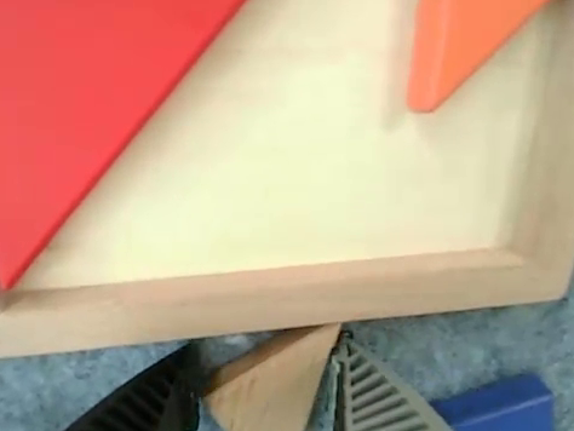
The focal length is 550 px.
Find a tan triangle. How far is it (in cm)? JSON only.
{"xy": [265, 409], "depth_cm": 11.8}
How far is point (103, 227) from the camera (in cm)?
10.0
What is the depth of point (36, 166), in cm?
8.7
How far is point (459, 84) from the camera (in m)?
0.090
